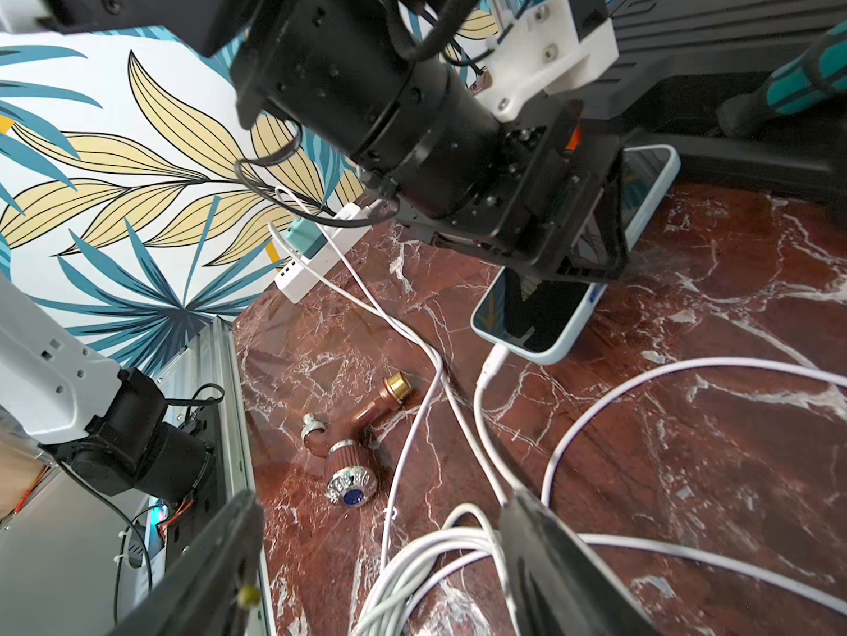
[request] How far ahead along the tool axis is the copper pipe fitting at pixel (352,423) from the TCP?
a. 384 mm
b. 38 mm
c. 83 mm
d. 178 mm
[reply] d. 178 mm
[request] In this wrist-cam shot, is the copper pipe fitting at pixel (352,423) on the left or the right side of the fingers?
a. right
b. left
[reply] b. left
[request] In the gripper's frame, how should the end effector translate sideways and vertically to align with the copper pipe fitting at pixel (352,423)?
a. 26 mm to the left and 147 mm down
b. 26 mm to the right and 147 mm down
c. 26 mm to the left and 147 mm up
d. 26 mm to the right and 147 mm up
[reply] a. 26 mm to the left and 147 mm down
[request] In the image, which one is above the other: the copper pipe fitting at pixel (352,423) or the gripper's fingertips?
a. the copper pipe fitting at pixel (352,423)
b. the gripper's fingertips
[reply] a. the copper pipe fitting at pixel (352,423)
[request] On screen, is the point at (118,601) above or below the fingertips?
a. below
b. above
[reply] a. below
